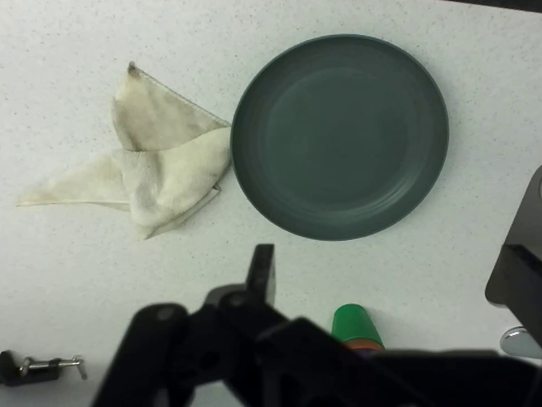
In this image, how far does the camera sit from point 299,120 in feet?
1.60

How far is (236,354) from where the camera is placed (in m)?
0.12

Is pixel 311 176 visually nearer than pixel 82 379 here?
Yes

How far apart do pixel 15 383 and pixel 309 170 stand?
56.7cm

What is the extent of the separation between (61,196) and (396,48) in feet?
1.37

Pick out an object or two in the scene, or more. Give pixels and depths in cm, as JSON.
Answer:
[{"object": "cups", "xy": [355, 325], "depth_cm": 57.0}]

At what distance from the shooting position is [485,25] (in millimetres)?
435

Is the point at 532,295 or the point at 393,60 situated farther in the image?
the point at 393,60

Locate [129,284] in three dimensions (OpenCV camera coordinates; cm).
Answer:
(-20.2, 11.6, 61.4)

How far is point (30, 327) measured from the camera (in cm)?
65.7

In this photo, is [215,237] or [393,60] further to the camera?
[215,237]

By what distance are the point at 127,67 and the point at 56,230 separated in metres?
0.25

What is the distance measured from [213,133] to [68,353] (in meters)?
0.45

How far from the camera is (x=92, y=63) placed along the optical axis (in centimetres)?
46.8

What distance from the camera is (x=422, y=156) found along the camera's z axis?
49.5 cm

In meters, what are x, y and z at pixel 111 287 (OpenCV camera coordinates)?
(-0.228, 0.121, 0.616)

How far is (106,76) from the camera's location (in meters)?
0.47

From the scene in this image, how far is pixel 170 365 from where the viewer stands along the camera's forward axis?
0.10m
